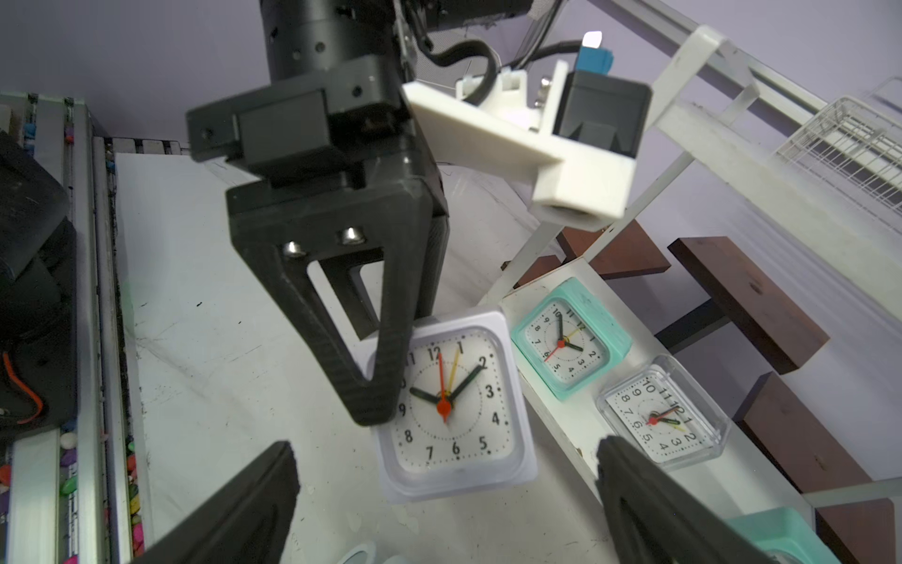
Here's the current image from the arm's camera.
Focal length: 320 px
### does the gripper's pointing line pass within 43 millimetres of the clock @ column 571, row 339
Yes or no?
no

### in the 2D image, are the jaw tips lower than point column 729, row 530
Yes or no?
no

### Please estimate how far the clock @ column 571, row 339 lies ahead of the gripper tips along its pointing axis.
around 0.121 metres

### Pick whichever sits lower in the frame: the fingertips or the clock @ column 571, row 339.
the fingertips

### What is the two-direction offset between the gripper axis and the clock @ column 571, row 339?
right 0.088 metres / down 0.051 metres

